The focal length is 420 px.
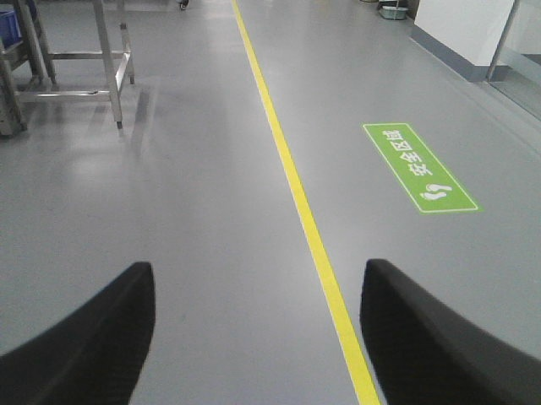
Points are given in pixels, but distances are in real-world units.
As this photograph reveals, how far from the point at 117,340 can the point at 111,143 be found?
2.10 metres

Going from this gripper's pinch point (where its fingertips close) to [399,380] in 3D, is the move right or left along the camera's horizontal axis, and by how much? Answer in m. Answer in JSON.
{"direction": "right", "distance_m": 0.031}

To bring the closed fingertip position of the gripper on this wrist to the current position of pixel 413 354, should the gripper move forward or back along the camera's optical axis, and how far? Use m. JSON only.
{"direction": "back", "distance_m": 0.032}

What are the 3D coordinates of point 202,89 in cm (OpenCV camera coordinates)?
(-36.9, -59.7, 261.4)

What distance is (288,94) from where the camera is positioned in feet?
8.54

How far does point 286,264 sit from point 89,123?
136.9 centimetres

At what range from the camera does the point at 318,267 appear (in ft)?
4.80

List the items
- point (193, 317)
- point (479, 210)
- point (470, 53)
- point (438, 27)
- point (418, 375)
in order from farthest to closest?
point (438, 27), point (470, 53), point (479, 210), point (193, 317), point (418, 375)

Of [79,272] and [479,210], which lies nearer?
[79,272]

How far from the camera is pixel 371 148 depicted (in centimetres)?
212.4

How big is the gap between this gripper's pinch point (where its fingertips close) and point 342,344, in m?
1.21

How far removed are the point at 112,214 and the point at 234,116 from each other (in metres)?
0.96

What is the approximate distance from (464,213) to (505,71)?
1540 mm

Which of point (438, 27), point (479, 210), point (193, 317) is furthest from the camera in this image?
point (438, 27)

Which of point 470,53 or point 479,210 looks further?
point 470,53

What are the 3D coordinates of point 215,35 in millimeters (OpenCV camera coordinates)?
(-377, -1241, 3480)

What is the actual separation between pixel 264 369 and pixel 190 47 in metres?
2.63

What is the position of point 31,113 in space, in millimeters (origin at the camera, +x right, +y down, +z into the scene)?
(-1230, -380, 2253)

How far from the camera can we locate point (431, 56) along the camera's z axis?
3.32 meters

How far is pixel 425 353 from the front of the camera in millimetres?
82

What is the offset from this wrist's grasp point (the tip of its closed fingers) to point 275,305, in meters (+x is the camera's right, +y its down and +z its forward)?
(0.043, 0.355, 1.201)

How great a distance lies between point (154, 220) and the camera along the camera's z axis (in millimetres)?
1615

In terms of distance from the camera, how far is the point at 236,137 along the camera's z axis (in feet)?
7.04

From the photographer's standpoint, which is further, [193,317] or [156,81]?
[156,81]

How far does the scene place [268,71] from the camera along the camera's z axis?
2.89 metres

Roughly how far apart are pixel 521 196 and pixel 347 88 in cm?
124.2

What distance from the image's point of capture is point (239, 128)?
223.0 cm
